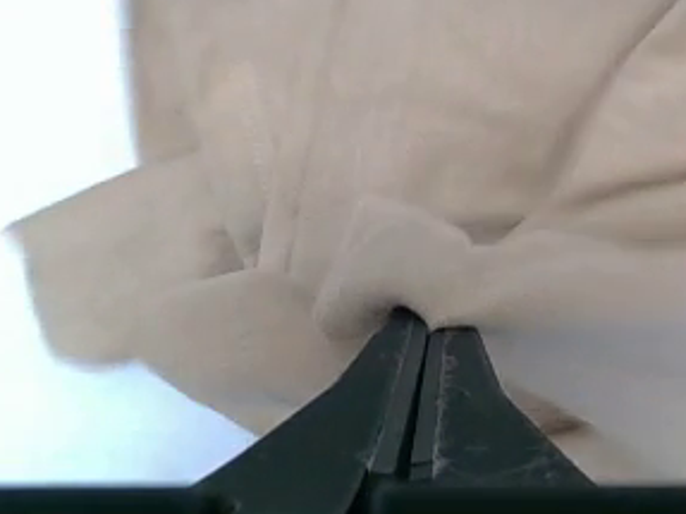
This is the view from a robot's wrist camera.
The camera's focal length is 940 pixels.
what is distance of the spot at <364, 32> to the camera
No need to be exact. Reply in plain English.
About 10 in from the camera.
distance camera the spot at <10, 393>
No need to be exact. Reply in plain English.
I'd say 13 in.
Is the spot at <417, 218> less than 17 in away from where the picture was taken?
yes
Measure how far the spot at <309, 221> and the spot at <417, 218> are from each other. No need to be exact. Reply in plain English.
Around 1 in, point to point.
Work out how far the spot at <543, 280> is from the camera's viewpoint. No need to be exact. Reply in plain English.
Maybe 9 in.
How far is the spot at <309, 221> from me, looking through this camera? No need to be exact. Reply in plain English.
It's 10 in away.
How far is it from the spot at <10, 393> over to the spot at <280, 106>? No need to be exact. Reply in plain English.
About 5 in apart.
